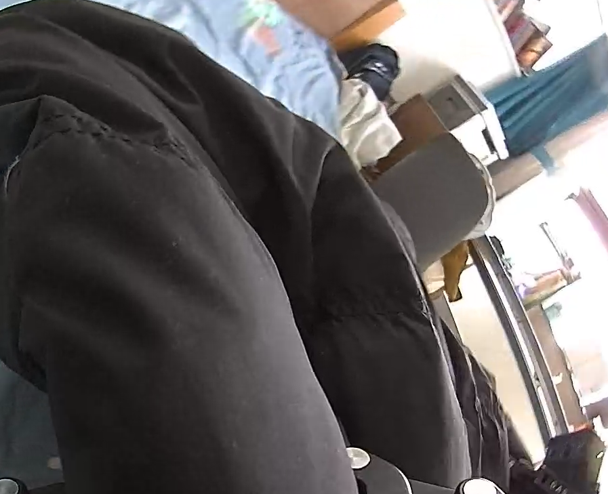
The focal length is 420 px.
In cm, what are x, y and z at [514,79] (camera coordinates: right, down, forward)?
(119.0, -92.2, 197.7)

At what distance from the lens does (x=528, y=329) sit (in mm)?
1411

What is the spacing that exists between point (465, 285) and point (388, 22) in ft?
4.425

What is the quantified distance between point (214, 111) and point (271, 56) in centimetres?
108.0

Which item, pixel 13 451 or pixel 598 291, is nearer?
pixel 13 451

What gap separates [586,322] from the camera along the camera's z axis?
1.673m

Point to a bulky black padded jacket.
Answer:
(165, 249)

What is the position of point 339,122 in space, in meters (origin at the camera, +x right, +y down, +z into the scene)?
(0.136, -0.452, 1.474)

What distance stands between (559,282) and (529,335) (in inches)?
22.96

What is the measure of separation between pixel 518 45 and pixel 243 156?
2.319 meters

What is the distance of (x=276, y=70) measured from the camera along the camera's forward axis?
1.087 m

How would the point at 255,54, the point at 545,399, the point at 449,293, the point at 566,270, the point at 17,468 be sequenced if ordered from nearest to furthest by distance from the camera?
the point at 17,468 < the point at 255,54 < the point at 545,399 < the point at 449,293 < the point at 566,270

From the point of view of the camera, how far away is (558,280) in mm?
1792

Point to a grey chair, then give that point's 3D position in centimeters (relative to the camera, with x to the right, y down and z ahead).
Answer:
(436, 202), at (48.0, -16.3, 145.4)

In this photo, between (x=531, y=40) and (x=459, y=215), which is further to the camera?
(x=531, y=40)

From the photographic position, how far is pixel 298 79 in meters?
1.200

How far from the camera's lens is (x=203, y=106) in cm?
13.1

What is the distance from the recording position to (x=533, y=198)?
2101mm

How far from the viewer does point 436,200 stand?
1.450m
